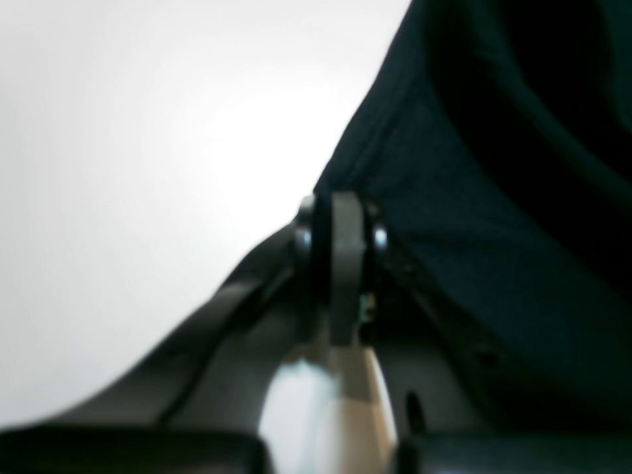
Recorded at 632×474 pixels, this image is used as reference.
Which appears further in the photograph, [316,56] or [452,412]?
[316,56]

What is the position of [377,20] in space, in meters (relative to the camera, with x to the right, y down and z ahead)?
(0.031, -0.107, 0.176)

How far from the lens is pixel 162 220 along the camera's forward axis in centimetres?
13.1

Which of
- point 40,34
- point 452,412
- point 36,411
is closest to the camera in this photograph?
point 452,412

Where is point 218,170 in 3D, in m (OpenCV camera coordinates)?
(-0.037, -0.026, 0.139)

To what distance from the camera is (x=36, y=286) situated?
11.9cm

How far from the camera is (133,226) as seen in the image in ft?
0.423

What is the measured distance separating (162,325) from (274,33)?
0.445 ft

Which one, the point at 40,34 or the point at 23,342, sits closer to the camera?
the point at 23,342

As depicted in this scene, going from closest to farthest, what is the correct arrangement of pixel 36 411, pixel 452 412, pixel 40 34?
pixel 452 412 < pixel 36 411 < pixel 40 34

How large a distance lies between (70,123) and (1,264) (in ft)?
0.189

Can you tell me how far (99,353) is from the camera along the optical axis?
0.114 meters

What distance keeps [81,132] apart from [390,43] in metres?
0.139

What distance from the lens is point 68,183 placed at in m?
0.132

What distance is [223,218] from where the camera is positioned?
132 millimetres

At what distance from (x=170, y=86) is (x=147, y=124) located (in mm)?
20

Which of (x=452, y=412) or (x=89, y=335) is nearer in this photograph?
(x=452, y=412)

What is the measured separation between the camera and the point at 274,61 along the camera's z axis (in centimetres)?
16.0

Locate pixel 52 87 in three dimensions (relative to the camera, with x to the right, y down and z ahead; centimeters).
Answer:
(-10.5, -6.0, 14.7)

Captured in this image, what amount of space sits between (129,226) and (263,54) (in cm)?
9.4

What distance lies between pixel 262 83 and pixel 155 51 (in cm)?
4.8

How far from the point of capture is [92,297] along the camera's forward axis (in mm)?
119

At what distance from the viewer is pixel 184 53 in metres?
0.158
